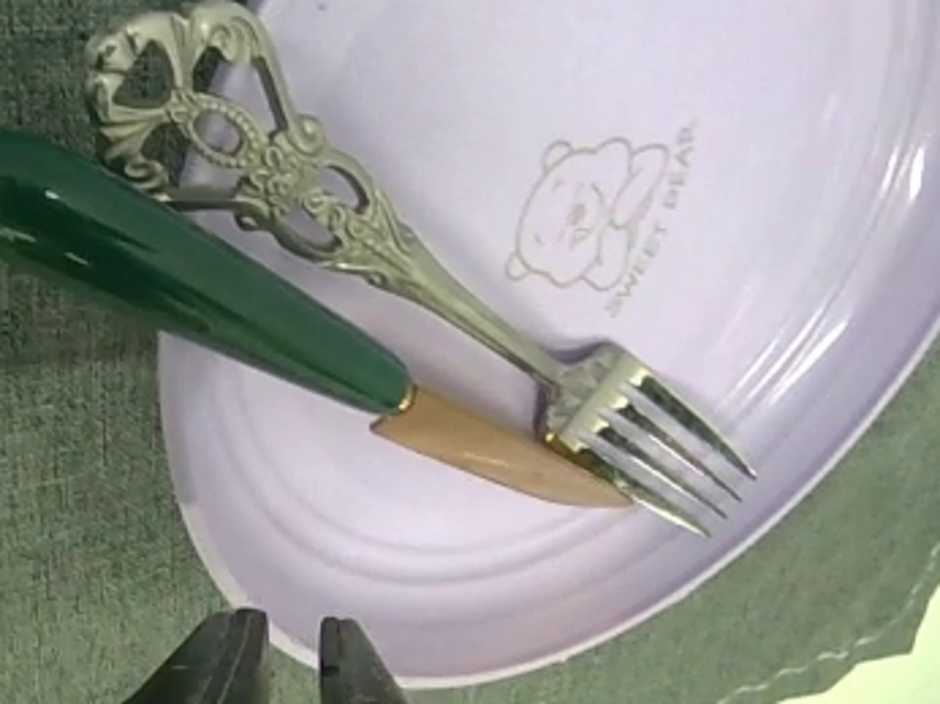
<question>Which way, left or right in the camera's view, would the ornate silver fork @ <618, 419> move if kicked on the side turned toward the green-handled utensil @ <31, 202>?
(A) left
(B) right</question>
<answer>B</answer>
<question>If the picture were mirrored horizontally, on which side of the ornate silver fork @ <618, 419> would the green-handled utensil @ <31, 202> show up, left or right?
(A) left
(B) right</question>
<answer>B</answer>
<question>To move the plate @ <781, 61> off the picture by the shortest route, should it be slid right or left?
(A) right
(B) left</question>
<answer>A</answer>
